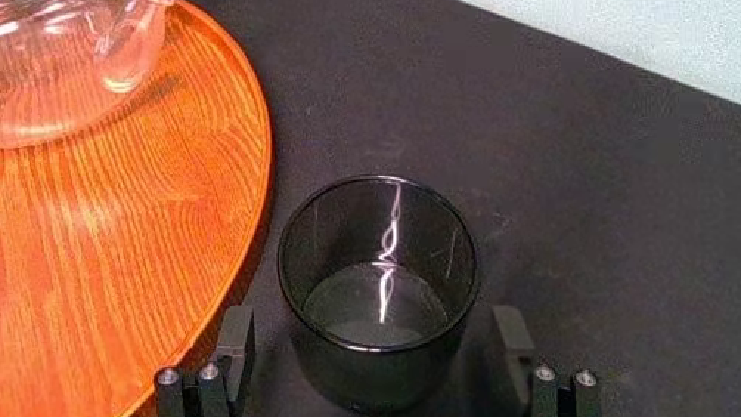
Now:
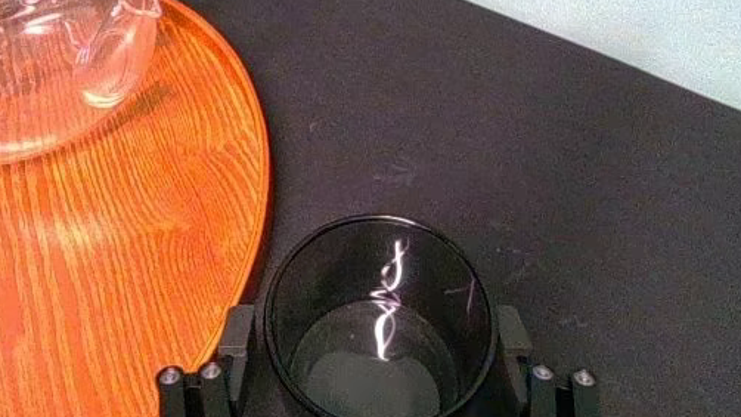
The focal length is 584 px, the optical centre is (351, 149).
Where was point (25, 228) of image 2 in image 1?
[50, 201]
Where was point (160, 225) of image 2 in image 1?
[172, 196]
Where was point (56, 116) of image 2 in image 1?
[75, 102]
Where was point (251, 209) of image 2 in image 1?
[254, 181]
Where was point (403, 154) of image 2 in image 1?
[392, 132]
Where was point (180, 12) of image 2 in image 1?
[187, 11]
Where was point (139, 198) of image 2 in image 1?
[152, 174]
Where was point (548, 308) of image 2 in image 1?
[523, 262]
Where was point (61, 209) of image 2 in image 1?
[82, 184]
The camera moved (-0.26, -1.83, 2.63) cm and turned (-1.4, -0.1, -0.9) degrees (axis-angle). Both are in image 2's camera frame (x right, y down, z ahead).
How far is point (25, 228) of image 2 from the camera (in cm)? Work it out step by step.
Same point in image 1: (50, 201)
Lens distortion: small
Corrected for the turn = (50, 201) rotated by (1.4, 0.1, 0.9) degrees = (51, 182)
Disparity in y = 182 − 228 = -46 px
Pixels from centre = 182 − 149 = 33 px
Depth = (focal length × move down − pixels from centre × move ahead) / disparity = (584 × (-1.83) − 33 × 2.63) / (-46) = (-1068.72 − 86.79) / (-46) = -1155.51 / (-46) = 25.1 cm
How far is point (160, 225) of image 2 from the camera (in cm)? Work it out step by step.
Same point in image 1: (172, 196)
Lens distortion: small
Corrected for the turn = (172, 196) rotated by (1.4, 0.1, 0.9) degrees = (173, 179)
Disparity in y = 179 − 225 = -46 px
Pixels from centre = 179 − 149 = 30 px
Depth = (focal length × move down − pixels from centre × move ahead) / disparity = (584 × (-1.83) − 30 × 2.63) / (-46) = (-1068.72 − 78.9) / (-46) = -1147.62 / (-46) = 24.9 cm
